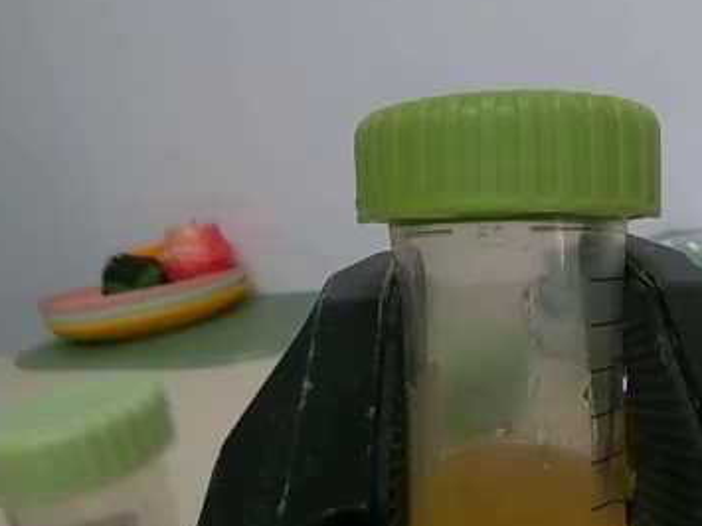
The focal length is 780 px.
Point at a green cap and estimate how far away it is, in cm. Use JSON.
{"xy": [483, 155], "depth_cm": 7.9}
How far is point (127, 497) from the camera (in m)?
0.15
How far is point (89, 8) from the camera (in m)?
0.83
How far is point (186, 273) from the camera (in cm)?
78.0
